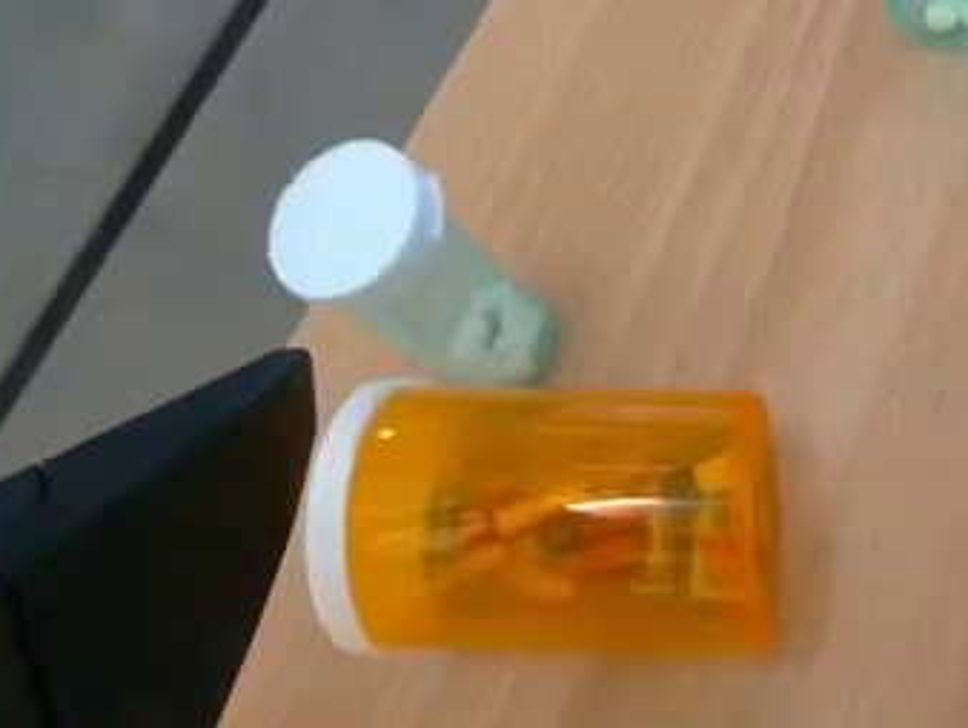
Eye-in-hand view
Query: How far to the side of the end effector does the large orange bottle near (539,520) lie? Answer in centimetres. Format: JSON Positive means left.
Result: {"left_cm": 1.5}
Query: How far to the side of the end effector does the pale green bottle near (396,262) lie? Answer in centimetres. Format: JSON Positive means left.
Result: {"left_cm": 3.5}
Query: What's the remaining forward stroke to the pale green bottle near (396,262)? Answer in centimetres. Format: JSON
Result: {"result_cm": 2.7}
